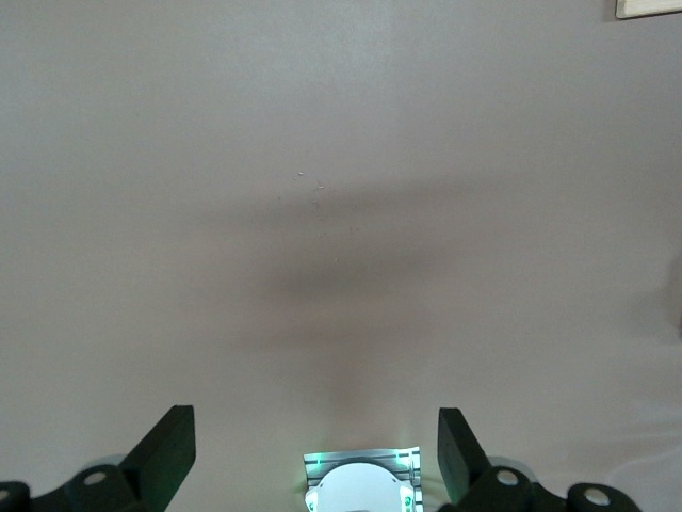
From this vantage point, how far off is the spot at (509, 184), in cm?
Its depth is about 53.1 cm.
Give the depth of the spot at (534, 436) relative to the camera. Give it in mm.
680 mm, roughly.
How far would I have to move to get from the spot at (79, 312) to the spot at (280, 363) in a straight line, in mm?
They're about 303 mm apart.
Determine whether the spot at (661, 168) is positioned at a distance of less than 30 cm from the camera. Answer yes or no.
No.
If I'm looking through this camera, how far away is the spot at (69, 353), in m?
Maybe 0.623 m.
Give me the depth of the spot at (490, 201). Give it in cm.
I'd estimate 53.9 cm.
